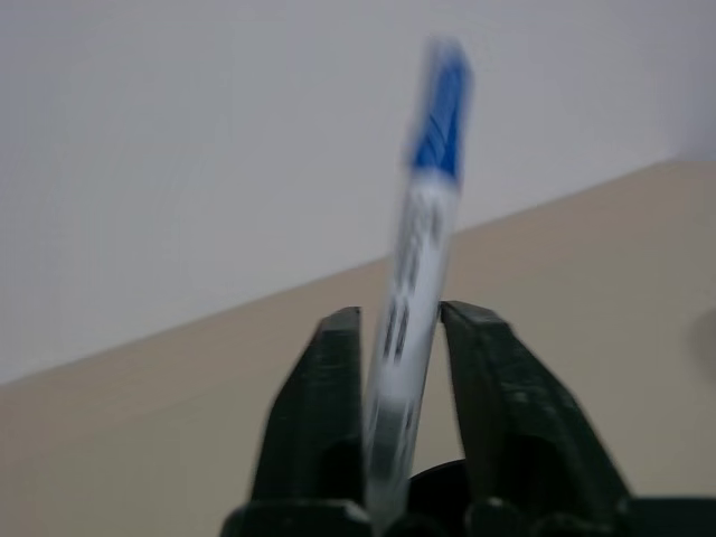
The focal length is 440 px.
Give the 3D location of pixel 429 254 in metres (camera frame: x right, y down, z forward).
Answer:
(0.016, -0.004, 0.100)

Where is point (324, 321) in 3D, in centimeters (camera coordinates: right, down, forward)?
(-0.7, 1.1, 9.7)

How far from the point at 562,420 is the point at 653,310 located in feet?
1.275

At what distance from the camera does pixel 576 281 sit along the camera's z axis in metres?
0.461

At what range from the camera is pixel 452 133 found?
0.307 feet

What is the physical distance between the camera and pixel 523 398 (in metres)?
0.066

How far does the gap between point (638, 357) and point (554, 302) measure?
110mm

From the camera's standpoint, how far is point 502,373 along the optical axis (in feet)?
0.231

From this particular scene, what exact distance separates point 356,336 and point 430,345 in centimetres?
2.3

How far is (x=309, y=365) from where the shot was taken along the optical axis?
75mm

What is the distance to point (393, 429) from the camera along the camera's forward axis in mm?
97

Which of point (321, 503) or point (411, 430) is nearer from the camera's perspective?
point (321, 503)

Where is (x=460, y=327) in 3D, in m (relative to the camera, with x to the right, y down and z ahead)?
(0.022, 0.012, 0.094)

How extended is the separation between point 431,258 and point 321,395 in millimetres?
45

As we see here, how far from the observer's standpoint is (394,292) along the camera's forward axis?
0.334 feet

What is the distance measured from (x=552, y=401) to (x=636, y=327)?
0.360 m

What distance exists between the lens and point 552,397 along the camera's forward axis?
67 millimetres

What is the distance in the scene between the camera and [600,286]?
43.9cm
